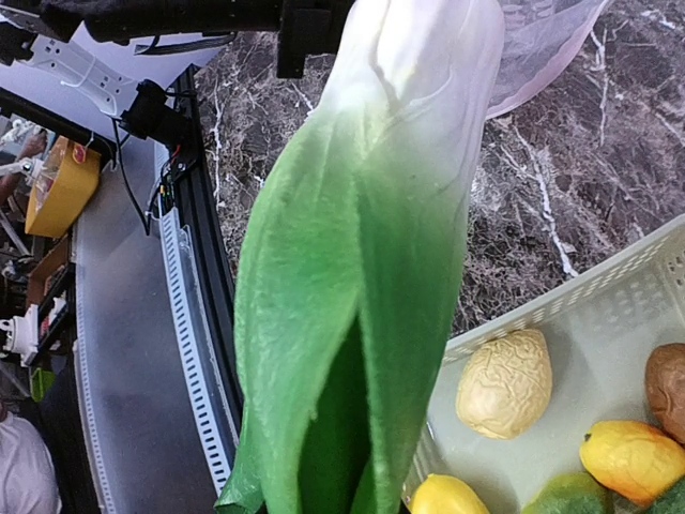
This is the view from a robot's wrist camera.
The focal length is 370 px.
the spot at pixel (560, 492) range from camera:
18.4 cm
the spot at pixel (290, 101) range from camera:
47.5 cm
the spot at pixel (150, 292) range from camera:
53.5 cm
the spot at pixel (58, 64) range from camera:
31.9 cm
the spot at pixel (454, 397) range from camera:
28.1 cm
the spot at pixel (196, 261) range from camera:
49.1 cm
